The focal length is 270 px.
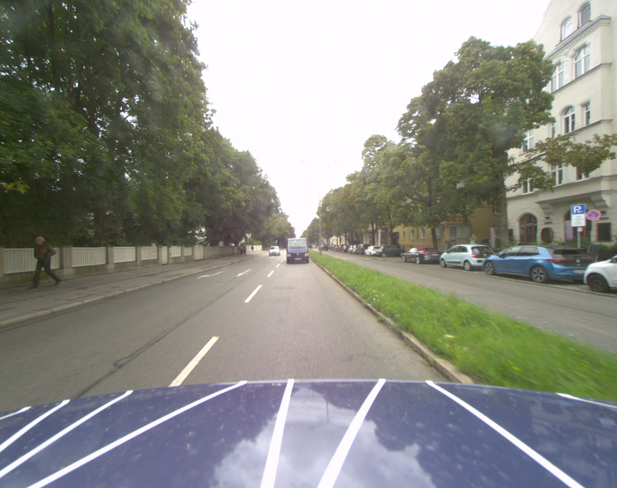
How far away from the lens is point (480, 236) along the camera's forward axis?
36.8m

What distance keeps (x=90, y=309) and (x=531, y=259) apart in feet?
53.5

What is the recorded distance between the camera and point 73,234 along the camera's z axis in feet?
38.3

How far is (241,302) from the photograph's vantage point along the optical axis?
7.90 meters

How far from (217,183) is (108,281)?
48.5ft

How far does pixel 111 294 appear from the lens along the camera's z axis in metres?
9.58

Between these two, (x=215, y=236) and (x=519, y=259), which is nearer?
(x=519, y=259)

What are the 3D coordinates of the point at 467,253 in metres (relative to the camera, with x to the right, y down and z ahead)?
(9.26, 0.56, 16.53)

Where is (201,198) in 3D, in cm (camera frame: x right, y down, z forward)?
(-1078, -450, 2616)

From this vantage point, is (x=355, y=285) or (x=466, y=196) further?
(x=466, y=196)

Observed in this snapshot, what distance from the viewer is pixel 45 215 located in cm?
1034

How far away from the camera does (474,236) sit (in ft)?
103

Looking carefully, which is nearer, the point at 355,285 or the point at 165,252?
the point at 355,285

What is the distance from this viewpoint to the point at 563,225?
2117cm

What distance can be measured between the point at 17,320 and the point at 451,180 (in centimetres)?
2048

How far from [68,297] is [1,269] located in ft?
9.08

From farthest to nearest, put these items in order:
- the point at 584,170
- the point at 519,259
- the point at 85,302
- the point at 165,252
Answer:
the point at 165,252
the point at 584,170
the point at 519,259
the point at 85,302

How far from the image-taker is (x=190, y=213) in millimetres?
23901

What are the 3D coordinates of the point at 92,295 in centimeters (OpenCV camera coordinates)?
(-769, 183, 905)

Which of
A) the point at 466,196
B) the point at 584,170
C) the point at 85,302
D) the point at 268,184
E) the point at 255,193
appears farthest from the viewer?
the point at 268,184

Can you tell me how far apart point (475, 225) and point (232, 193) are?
31311mm

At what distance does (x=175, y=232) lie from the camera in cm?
2345

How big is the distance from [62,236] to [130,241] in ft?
17.6
